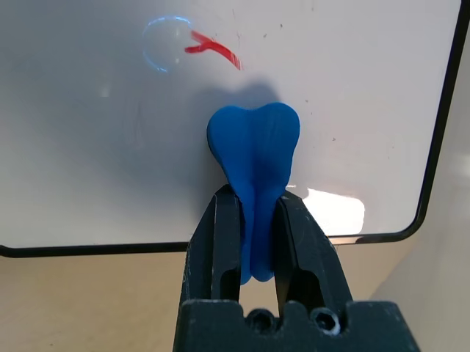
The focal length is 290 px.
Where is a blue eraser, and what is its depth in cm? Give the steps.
Position in the image: (255, 150)
Opposite edges: (252, 108), (263, 280)
Size in the image = sqrt((263 - 252)**2 + (280 - 108)**2) = 172 px
Real size ~ 6.8 cm
Depth = focal length * real size / size in the image = 290 * 6.8 / 172 = 11.5 cm
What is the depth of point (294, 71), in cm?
12.6
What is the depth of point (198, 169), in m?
0.14
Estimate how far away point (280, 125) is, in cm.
10.9
